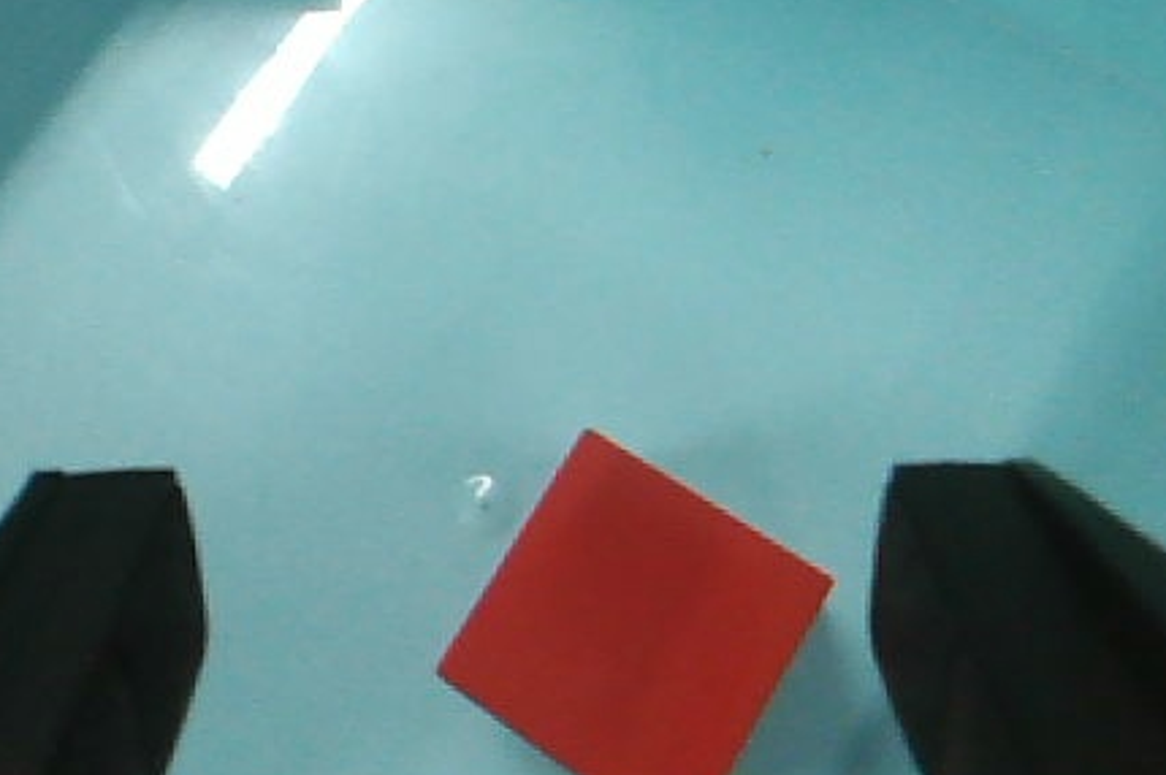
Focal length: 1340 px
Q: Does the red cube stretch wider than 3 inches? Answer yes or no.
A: no
